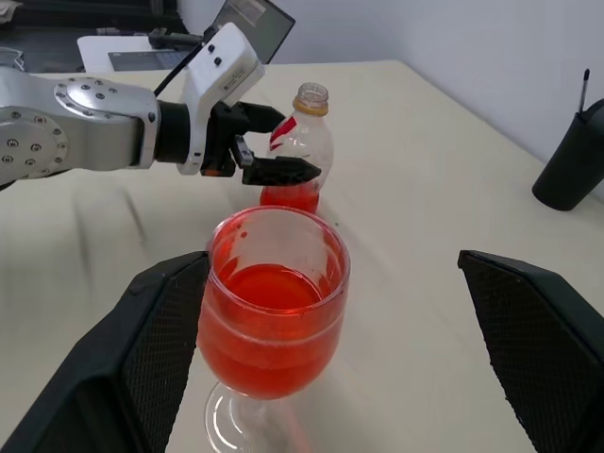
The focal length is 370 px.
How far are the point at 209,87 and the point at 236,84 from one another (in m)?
0.019

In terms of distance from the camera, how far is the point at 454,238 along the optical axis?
431 millimetres

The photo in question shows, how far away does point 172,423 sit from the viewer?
76 millimetres

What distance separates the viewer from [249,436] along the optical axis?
249 mm

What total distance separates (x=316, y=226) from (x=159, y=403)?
0.124 m

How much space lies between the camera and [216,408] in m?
0.258

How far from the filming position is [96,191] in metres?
0.394

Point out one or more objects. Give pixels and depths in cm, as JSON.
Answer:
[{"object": "red drink", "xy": [271, 311], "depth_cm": 14.2}]

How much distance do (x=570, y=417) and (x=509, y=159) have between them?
24.69 inches

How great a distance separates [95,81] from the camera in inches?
10.38

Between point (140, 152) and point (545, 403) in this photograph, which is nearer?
point (545, 403)

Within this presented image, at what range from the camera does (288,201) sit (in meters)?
0.354

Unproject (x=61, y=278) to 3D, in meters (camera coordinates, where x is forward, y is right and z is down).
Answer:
(0.312, -0.199, 0.045)

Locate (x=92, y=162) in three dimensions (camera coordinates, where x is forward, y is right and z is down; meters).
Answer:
(0.270, -0.149, -0.046)

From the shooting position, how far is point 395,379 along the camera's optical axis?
0.294 metres

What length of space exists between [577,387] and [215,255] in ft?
0.438

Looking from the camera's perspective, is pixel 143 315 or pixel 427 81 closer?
pixel 143 315

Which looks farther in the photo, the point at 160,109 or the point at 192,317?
the point at 160,109
